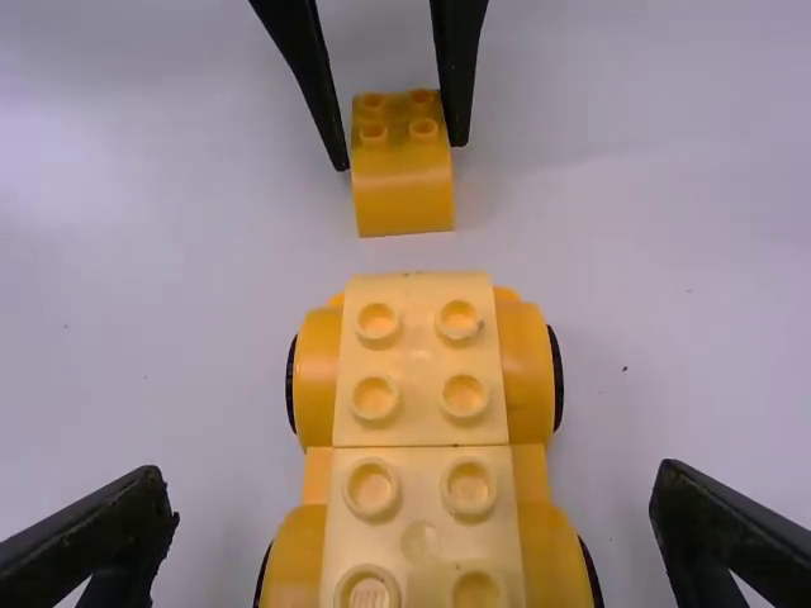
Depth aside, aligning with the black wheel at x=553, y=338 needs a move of 32 millimetres right and 18 millimetres up.
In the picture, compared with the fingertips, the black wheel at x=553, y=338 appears higher.
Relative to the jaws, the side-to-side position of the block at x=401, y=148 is 3 millimetres left.
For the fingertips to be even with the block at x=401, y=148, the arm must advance 92 millimetres.
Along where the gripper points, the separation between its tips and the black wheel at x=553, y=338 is 28 millimetres.
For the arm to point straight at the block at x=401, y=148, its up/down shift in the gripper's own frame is 50 millimetres up.
